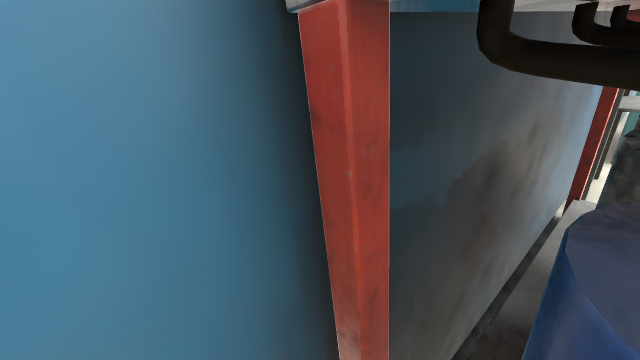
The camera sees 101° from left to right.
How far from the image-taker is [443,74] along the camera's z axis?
337 millimetres

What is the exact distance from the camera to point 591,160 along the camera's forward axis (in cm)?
109.1

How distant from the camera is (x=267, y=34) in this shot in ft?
0.602

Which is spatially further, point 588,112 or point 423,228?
point 588,112

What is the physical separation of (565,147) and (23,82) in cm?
138.0

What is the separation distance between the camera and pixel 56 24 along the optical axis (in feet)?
0.399

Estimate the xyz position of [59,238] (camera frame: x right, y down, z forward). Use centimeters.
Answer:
(-13.9, 3.1, 14.2)

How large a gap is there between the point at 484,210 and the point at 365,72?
564mm

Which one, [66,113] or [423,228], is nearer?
[66,113]

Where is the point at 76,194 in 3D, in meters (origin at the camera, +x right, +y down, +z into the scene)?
(-0.129, 0.008, 0.142)

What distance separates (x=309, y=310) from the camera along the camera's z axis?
29.3 centimetres

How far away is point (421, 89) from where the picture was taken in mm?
316

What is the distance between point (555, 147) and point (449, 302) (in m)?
0.686

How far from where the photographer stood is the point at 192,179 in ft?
0.582

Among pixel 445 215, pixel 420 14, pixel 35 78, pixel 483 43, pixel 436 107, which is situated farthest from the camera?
pixel 445 215

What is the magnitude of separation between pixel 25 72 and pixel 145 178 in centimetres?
6.8

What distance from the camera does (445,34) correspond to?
1.040ft

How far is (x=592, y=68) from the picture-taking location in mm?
176

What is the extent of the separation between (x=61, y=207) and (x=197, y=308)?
0.115 m

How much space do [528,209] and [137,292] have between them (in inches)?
42.17

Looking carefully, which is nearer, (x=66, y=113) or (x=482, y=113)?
(x=66, y=113)

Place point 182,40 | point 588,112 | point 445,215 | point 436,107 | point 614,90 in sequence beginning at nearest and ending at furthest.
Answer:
point 182,40 < point 436,107 < point 445,215 < point 614,90 < point 588,112

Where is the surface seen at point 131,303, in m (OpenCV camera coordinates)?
(-0.123, 0.080, 0.174)
